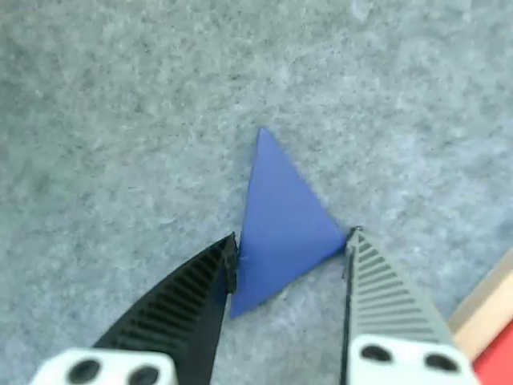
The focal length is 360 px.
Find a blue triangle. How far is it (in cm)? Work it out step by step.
Location: (289, 234)
Edges: (243, 222), (344, 237)
Apparent span = √((344 - 243)² + (237 - 222)²) = 102 px
Physical span ≈ 3.4 cm
Depth = focal length × physical span / apparent span = 360 × 3.4 / 102 = 12.0 cm
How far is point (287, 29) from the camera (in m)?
0.119
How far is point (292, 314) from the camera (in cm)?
12.8
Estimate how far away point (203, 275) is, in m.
0.107
